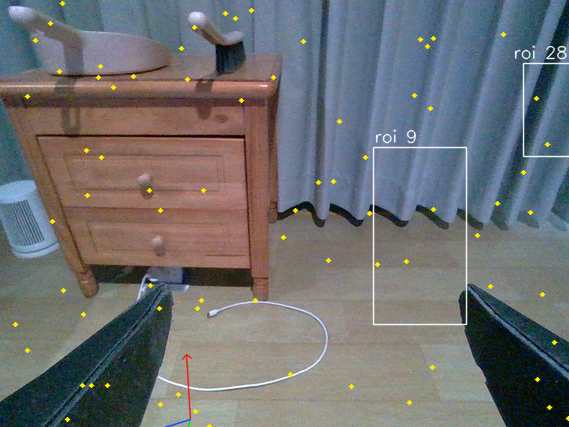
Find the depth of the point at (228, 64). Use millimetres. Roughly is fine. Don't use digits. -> Six hundred seventy-one millimetres.
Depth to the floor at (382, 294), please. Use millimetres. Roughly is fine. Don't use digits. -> Eight hundred eighty-seven millimetres.
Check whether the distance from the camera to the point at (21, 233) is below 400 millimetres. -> No.
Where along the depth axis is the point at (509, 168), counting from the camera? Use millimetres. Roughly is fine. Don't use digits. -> One thousand fifty millimetres.
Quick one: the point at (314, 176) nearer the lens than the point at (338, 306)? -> No.
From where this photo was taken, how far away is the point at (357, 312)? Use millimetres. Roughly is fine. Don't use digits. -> Eight hundred thirty-eight millimetres.
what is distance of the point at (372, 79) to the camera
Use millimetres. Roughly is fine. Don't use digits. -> Nine hundred eleven millimetres.
